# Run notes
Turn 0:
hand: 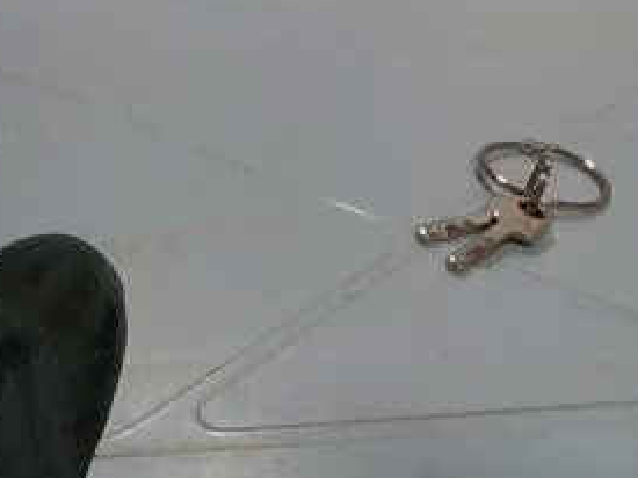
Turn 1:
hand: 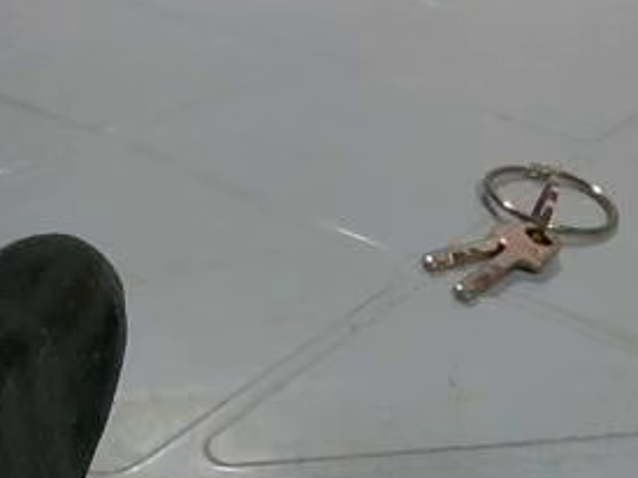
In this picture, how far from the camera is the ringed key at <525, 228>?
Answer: Estimated at 26.4 cm.
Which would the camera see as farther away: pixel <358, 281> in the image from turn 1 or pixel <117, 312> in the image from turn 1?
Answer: Pixel <358, 281> in the image from turn 1, by depth.
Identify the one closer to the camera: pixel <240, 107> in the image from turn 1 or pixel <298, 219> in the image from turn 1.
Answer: It's pixel <298, 219> in the image from turn 1.
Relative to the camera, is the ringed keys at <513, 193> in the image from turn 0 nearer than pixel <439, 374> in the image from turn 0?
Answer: No.
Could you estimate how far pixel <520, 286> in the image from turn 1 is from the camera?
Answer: It's about 24.7 cm away.
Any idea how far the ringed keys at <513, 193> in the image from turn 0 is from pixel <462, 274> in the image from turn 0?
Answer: Best guess: 4.7 cm.
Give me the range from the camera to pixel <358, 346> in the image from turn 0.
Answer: Depth: 21.0 cm.
